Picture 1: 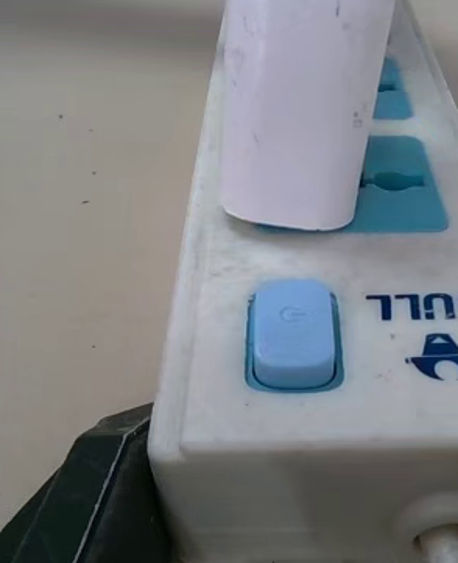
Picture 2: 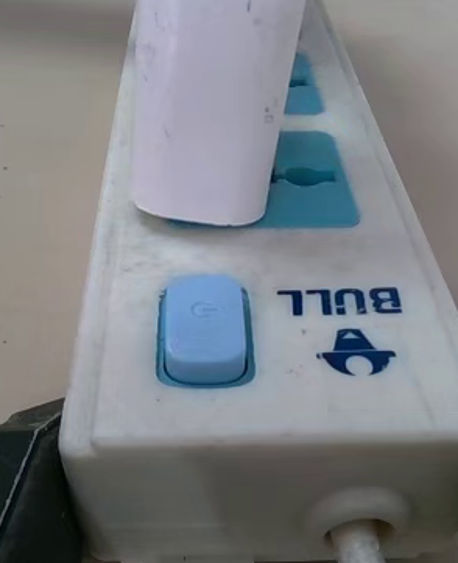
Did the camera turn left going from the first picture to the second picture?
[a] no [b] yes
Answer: a
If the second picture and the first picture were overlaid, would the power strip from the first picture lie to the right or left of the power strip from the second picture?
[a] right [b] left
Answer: a
